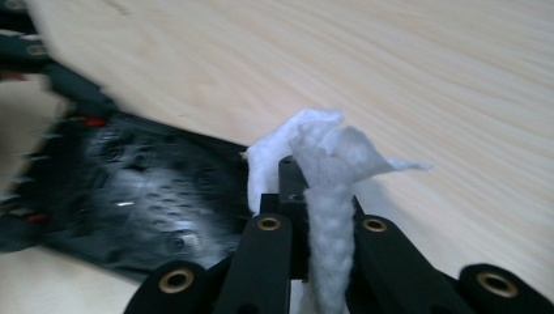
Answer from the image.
The camera is separated from the spot at (x=430, y=213) by 14.1 cm.
In this image, the depth of the white wipe at (x=323, y=170) is roughly 7.9 cm.
Of the spot at (x=157, y=105) and the blurred car at (x=130, y=196), the one nearer the lens is the blurred car at (x=130, y=196).
The camera's distance to the spot at (x=157, y=104) is greater than its distance to the spot at (x=22, y=276) by 6.0 cm.
Depth comparison of the spot at (x=22, y=21) and the spot at (x=76, y=247): the farther is the spot at (x=22, y=21).
Looking through the camera, the spot at (x=280, y=111) is about 18.5 cm away.
